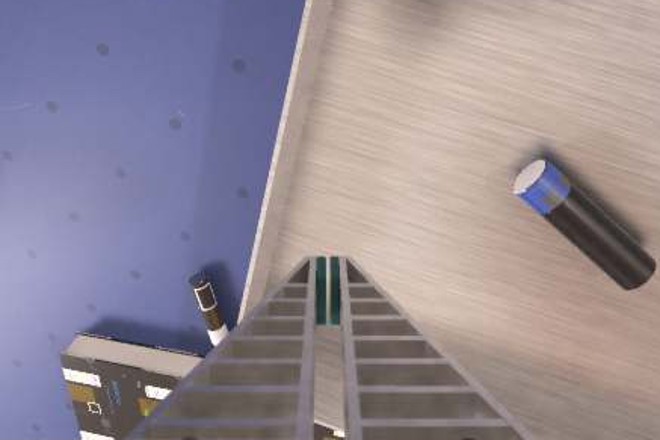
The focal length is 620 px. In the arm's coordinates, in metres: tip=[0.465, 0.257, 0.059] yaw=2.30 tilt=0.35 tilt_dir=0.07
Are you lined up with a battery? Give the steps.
Battery: pixel (583, 224)
Spot straight below the gripper: (384, 114)
Error right in the picture ~ 0.083 m
Error up in the picture ~ -0.033 m
Picture right, in the arm's axes = (cos(yaw), sin(yaw)) = (cos(2.30), sin(2.30)) = (-0.666, 0.746)
Picture up, in the arm's axes = (-sin(yaw), cos(yaw)) = (-0.746, -0.666)
Move = error right * picture right + error up * picture up = 0.083 * (-0.666, 0.746) + (-0.033) * (-0.746, -0.666) = (-0.031, 0.084) m
Goal = tip + move = (0.465, 0.257) + (-0.031, 0.084) = (0.434, 0.341) m
Length of the move = sqrt((-0.031)**2 + 0.084**2) = 0.090 m
Lined up (within 0.02 m)? 0.090 >= 0.02, so no
